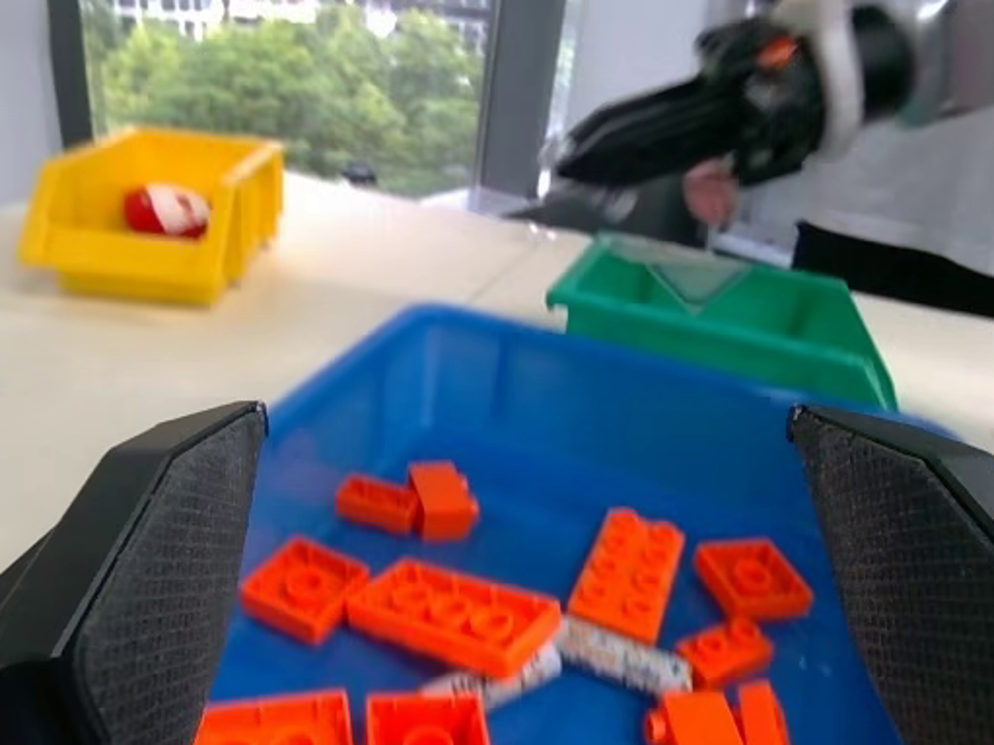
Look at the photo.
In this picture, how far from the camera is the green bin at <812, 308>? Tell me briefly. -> Around 0.442 m.
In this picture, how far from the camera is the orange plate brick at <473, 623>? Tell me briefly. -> Around 0.231 m.
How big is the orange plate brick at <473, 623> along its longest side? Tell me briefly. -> Roughly 0.061 m at its longest.
